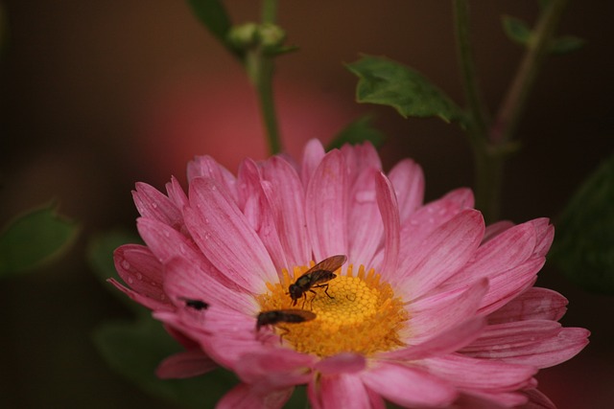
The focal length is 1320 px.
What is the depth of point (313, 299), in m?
0.185
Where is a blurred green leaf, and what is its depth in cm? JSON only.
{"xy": [401, 89], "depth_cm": 18.4}
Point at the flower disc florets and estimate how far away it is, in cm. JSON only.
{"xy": [341, 315], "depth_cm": 18.3}
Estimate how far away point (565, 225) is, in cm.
21.0
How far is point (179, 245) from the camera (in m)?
0.166
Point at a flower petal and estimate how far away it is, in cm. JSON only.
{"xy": [530, 344], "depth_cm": 16.5}
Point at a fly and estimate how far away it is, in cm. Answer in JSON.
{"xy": [283, 317], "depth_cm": 17.0}
